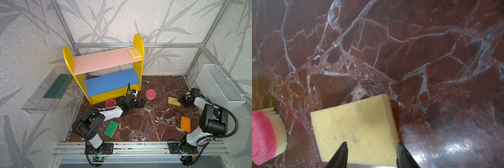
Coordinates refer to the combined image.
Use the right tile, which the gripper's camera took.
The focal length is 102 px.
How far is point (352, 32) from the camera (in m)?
0.132
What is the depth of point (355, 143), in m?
0.121
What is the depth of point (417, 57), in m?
0.104
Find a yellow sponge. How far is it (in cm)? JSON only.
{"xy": [355, 127], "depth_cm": 11.8}
